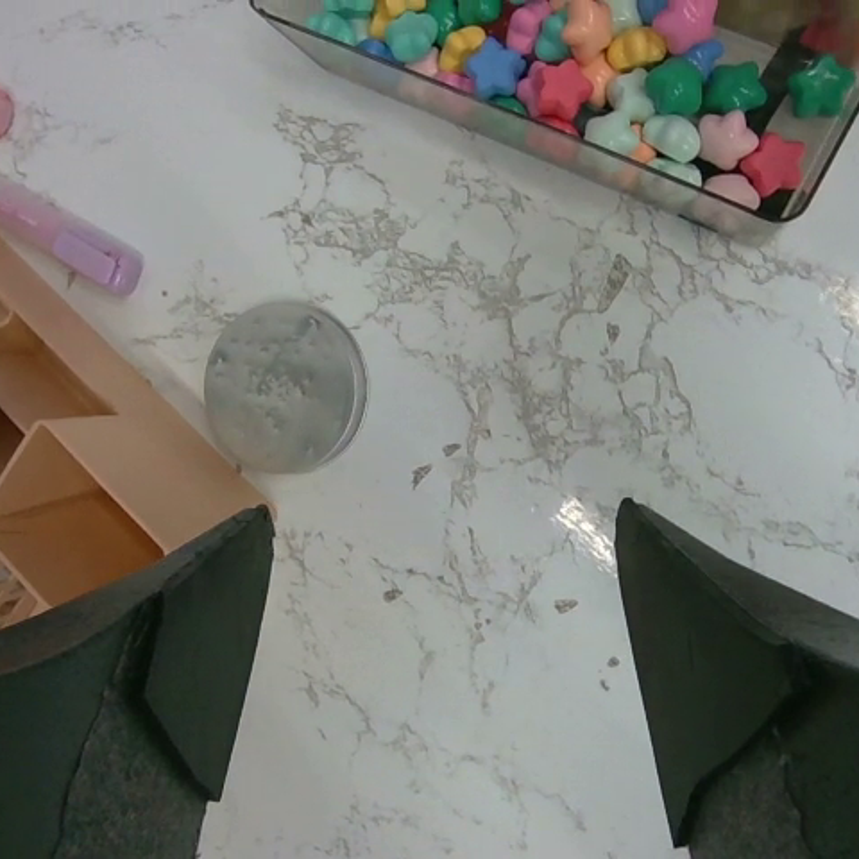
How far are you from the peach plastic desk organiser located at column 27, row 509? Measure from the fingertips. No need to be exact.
27 centimetres
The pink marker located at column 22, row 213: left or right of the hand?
Left
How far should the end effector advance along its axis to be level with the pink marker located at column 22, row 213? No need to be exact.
25 centimetres
